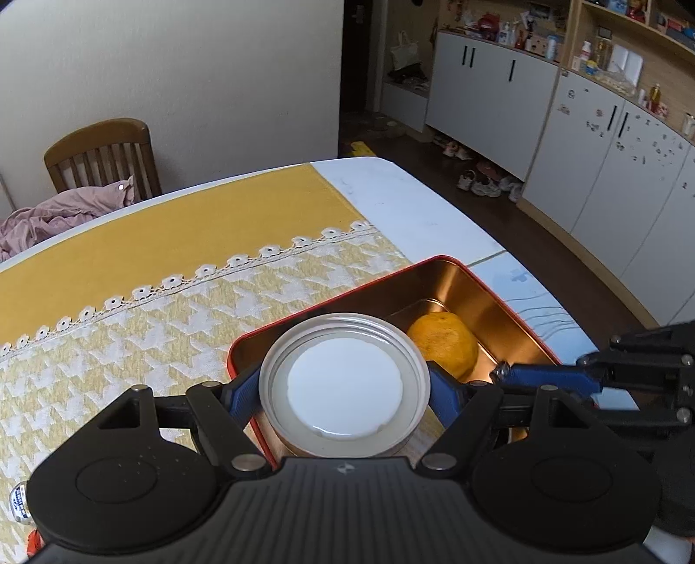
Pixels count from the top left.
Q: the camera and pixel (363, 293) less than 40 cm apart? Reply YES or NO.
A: YES.
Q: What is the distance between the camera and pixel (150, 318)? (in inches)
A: Approx. 10.3 in.
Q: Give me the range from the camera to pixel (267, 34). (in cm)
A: Approx. 78.9 cm.
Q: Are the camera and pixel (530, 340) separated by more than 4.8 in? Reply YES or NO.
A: YES.
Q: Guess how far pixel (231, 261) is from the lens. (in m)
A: Approx. 0.314 m.
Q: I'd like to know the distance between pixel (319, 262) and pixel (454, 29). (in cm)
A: Approx. 240.8 cm.
